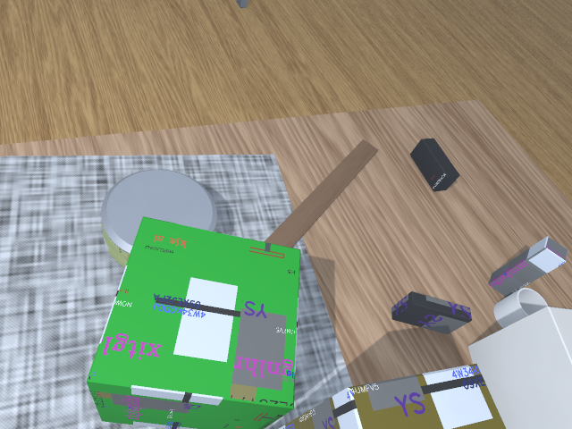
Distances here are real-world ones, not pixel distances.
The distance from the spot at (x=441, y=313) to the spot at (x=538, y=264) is 11.0cm.
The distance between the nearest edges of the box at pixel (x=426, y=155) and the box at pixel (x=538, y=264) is 10.7cm.
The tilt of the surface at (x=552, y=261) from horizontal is 90 deg.
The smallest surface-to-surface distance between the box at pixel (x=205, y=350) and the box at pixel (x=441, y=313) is 11.5cm.
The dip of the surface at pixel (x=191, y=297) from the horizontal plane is 0 deg.
